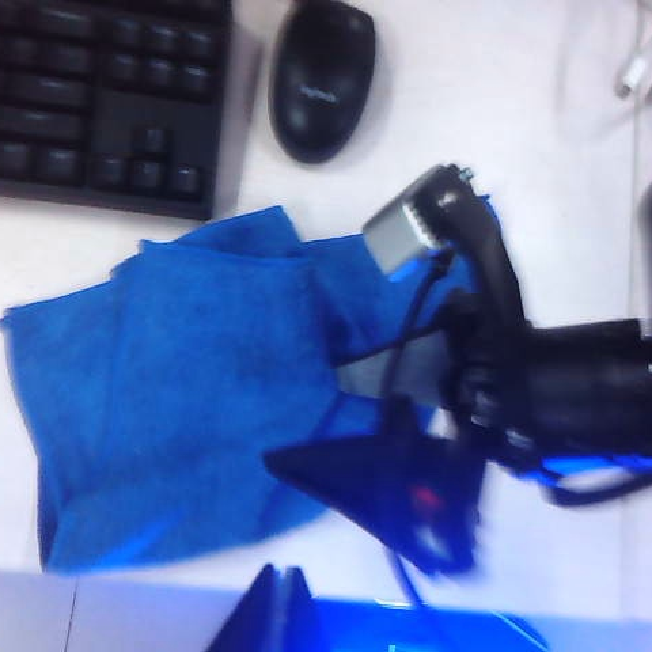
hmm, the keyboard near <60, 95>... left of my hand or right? Easy: left.
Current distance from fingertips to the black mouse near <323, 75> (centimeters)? Looks like 33.0 cm.
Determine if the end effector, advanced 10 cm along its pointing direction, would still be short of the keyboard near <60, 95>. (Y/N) Y.
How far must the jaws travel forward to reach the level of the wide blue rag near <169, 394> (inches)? About 8.0 in along the axis.
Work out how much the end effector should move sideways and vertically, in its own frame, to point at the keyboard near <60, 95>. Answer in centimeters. To center the keyboard near <60, 95> on the tool axis, the gripper moves 14.5 cm to the left and 2.7 cm up.
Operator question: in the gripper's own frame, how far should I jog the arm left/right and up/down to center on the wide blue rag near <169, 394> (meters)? It's 0.084 m to the left and 0.109 m down in the gripper's frame.
